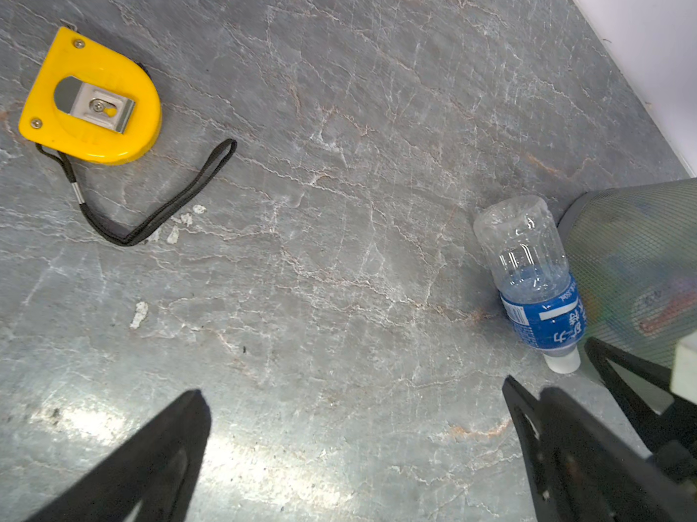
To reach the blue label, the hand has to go right.
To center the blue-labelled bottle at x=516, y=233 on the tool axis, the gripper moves 0.124 m right and 0.043 m down.
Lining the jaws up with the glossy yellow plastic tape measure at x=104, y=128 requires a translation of 0.137 m left and 0.050 m up.
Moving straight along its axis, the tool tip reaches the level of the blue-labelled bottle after 0.177 m.
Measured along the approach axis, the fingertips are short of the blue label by 0.156 m.
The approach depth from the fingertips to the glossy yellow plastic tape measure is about 0.115 m.
